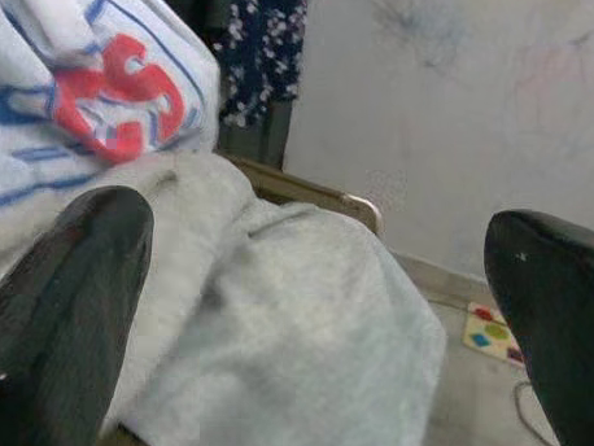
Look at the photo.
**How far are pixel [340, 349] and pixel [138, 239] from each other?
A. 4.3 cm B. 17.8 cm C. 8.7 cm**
B

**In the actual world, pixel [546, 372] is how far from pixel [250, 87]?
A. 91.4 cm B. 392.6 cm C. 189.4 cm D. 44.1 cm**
A

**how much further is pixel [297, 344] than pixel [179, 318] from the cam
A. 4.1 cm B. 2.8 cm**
A

